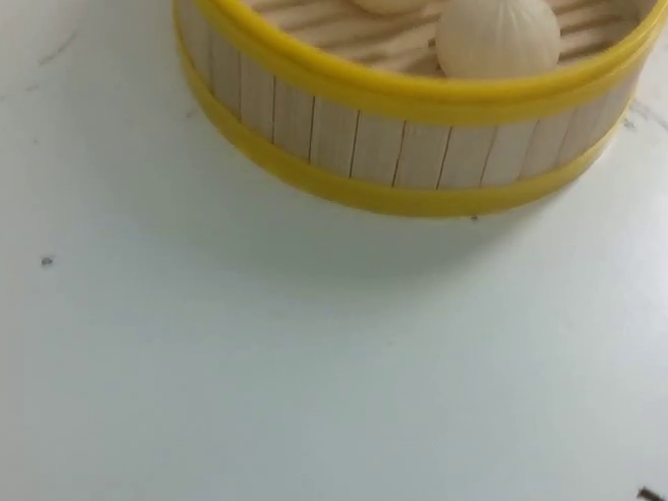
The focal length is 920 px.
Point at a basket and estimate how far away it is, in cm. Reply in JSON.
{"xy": [320, 88], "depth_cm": 35.2}
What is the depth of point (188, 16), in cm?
38.7
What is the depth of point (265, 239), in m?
0.379
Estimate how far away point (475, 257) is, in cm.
38.5
